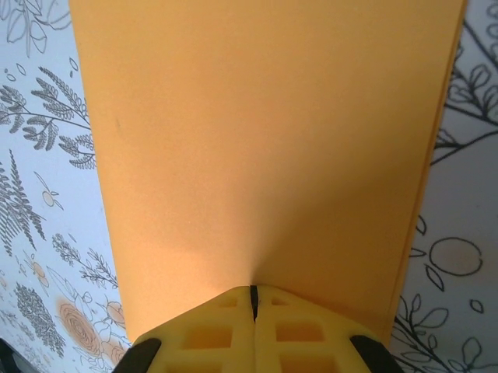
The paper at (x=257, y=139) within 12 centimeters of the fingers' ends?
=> Yes.
